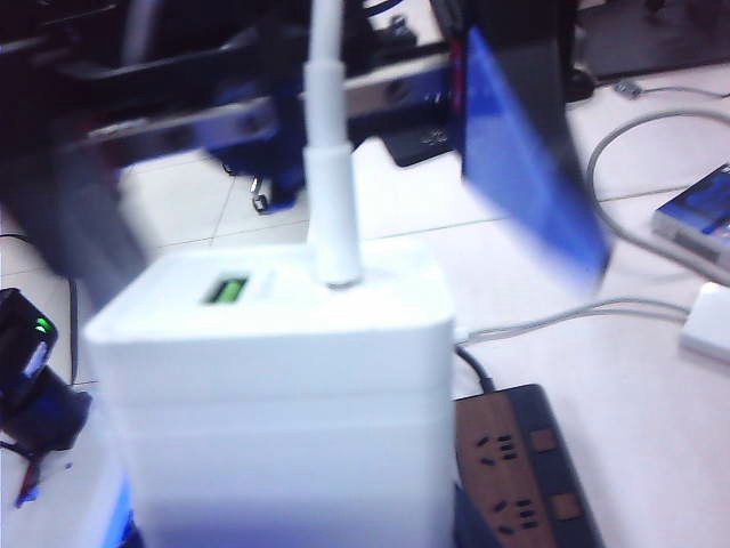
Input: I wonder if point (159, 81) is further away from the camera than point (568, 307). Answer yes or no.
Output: no
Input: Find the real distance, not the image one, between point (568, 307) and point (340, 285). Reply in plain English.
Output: About 41.5 cm.
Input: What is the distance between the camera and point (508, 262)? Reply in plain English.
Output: About 50.0 cm.
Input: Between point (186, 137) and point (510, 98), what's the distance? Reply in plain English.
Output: Around 8.0 cm, point to point.
